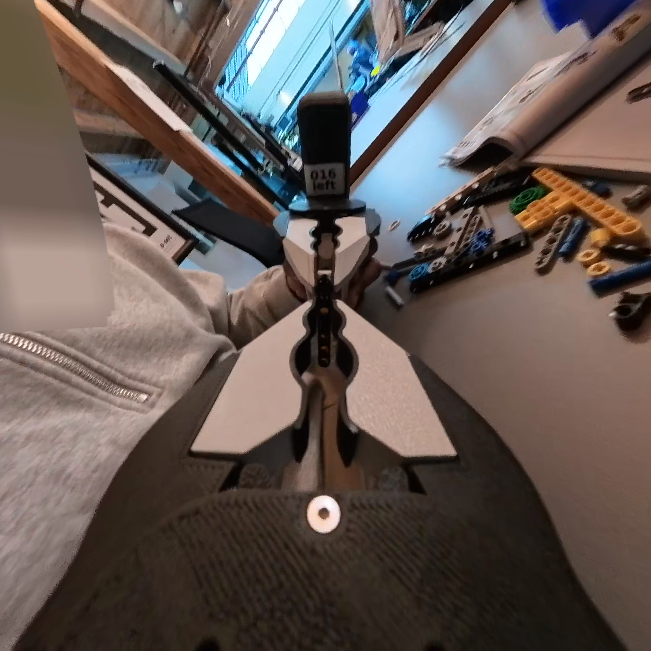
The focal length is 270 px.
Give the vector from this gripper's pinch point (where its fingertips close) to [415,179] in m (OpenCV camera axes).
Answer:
(0.131, -0.198, 0.245)

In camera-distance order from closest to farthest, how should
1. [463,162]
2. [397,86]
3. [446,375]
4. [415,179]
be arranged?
[446,375], [463,162], [415,179], [397,86]

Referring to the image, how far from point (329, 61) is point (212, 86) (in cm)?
205.1

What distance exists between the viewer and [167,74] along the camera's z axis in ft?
2.132

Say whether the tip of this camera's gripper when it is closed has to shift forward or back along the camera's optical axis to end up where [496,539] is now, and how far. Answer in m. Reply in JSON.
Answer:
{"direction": "back", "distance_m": 0.106}

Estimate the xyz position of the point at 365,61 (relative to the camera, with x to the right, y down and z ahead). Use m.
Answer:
(0.660, -4.331, 4.487)

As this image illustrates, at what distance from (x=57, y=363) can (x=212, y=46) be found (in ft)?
21.625

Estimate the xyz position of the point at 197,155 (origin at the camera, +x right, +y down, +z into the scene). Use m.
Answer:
(-0.786, -1.045, 1.682)

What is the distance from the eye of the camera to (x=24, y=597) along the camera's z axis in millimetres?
128

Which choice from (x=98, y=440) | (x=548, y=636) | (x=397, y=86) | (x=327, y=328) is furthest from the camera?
(x=397, y=86)

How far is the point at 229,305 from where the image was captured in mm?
416

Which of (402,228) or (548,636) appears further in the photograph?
(402,228)

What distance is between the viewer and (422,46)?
1068mm

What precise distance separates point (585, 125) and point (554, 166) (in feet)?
0.107

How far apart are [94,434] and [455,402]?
0.228 m

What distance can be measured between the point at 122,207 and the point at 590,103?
81.2cm

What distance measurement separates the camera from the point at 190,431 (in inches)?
2.70

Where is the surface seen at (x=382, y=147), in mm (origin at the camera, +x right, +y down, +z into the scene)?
(151, -468, 717)

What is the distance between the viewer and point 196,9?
406.1 centimetres

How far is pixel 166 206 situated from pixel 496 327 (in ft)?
17.441

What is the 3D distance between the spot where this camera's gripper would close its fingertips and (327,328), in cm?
2.0

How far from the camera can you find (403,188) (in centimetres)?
41.9

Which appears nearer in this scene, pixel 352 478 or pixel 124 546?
pixel 124 546

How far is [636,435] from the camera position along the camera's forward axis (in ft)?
0.301

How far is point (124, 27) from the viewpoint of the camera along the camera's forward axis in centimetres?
298.6

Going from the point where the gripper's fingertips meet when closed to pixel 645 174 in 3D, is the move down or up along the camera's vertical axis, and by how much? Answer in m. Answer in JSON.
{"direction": "up", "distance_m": 0.061}

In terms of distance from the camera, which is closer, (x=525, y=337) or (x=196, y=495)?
(x=196, y=495)
